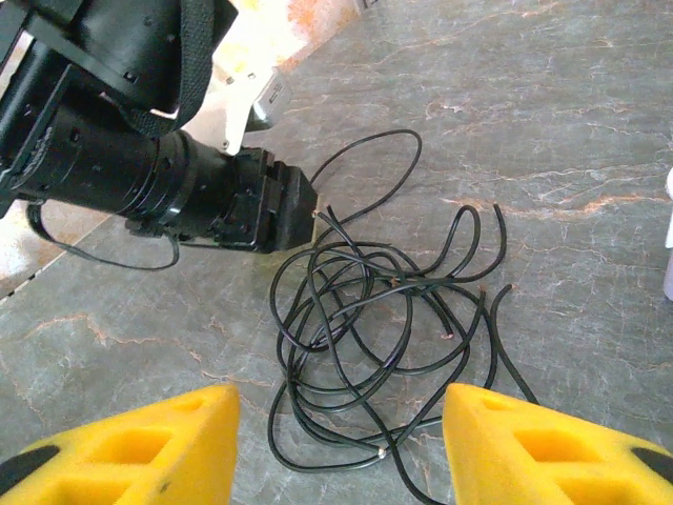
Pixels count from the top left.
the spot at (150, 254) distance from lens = 41.2 cm
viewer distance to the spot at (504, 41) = 41.7 cm
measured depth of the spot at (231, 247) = 26.3 cm
